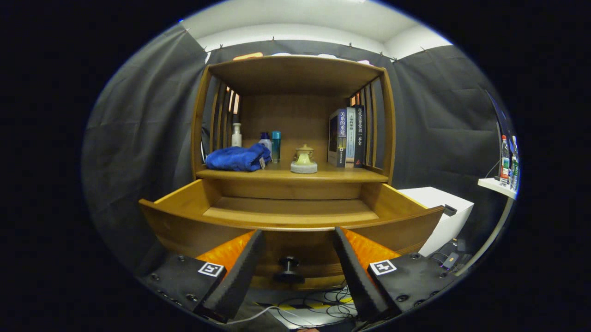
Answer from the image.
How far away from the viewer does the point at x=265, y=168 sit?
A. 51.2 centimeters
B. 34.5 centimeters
A. 51.2 centimeters
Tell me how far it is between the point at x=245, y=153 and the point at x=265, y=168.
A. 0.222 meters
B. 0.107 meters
B. 0.107 meters
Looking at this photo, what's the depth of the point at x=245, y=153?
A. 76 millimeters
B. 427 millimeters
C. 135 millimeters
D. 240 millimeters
B. 427 millimeters
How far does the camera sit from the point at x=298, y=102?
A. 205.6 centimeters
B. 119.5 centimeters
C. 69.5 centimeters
C. 69.5 centimeters
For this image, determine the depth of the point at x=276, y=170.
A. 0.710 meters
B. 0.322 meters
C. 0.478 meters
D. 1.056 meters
C. 0.478 meters
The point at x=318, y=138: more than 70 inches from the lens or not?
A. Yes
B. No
B. No
